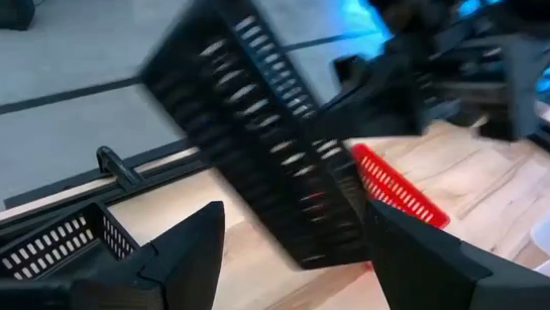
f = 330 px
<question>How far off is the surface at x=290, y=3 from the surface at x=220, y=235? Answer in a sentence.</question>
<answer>The Euclidean distance from the surface at x=220, y=235 to the surface at x=290, y=3 measures 3.35 m.</answer>
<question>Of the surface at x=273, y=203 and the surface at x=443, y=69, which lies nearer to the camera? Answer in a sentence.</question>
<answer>The surface at x=273, y=203 and the surface at x=443, y=69 differ in depth, and the closer of them is the surface at x=273, y=203.</answer>
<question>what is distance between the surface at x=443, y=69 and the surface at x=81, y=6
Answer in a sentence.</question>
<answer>The surface at x=443, y=69 and the surface at x=81, y=6 sit about 2.87 m from each other.</answer>
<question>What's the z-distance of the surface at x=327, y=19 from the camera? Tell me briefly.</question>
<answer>The surface at x=327, y=19 is at a depth of 3.03 m.</answer>
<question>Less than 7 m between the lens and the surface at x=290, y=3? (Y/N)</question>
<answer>Y</answer>
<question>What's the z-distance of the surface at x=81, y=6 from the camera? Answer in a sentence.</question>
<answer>Measured from the camera, the surface at x=81, y=6 is 2.38 m away.</answer>
